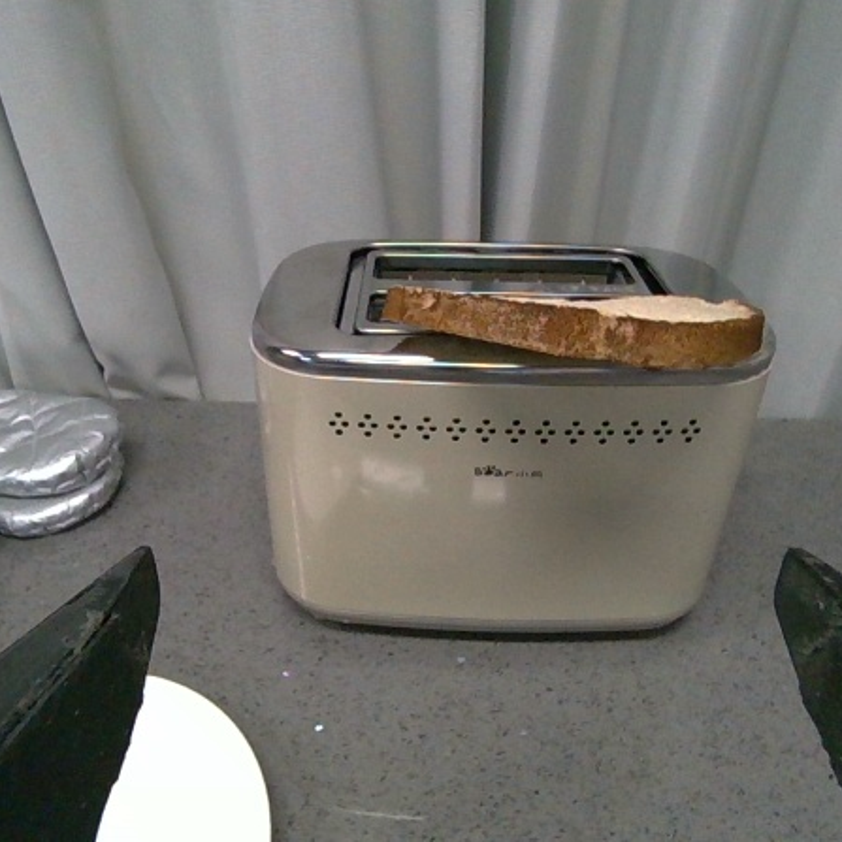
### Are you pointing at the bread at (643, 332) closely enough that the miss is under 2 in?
No.

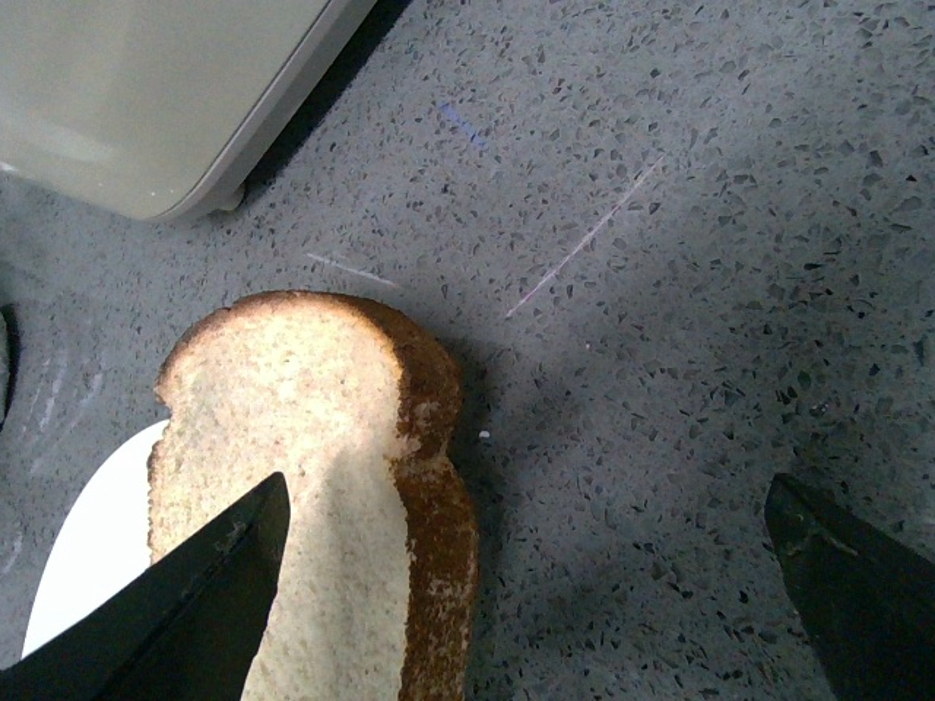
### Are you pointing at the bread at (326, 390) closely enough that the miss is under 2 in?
Yes.

